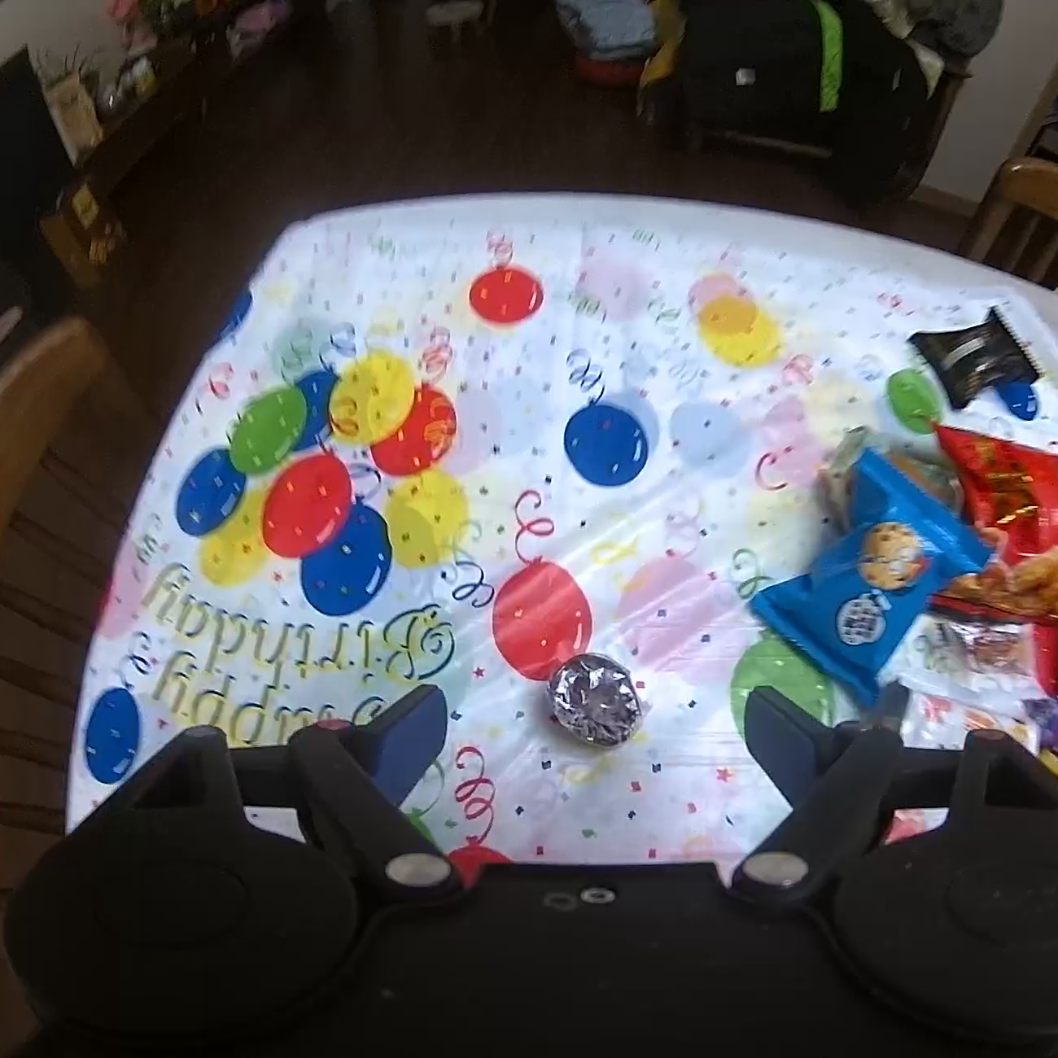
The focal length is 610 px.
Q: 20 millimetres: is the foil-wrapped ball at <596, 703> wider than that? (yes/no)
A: Yes.
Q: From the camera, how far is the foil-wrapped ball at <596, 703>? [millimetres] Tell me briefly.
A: Approximately 213 millimetres.
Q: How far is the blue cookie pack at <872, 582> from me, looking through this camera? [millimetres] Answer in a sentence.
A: It's 215 millimetres away.
